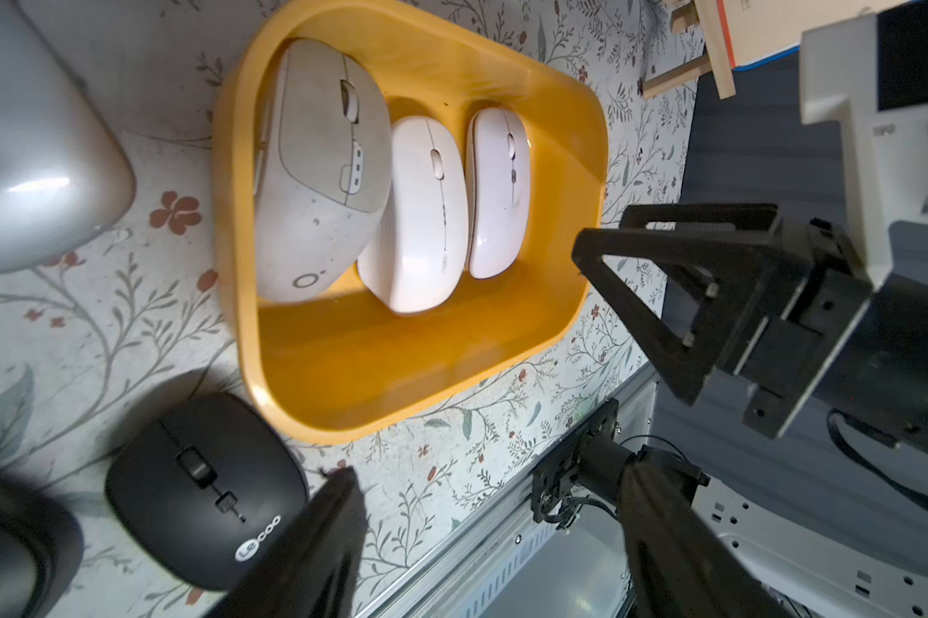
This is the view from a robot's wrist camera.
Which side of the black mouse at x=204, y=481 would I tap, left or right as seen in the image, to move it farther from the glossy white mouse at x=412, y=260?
right
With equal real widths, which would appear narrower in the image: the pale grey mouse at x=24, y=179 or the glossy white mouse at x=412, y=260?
the glossy white mouse
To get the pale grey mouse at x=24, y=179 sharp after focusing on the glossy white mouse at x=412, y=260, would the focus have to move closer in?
yes
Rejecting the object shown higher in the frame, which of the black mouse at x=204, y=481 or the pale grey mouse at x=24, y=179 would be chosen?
the black mouse
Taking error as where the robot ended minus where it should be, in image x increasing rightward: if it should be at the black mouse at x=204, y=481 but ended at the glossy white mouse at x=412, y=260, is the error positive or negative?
positive
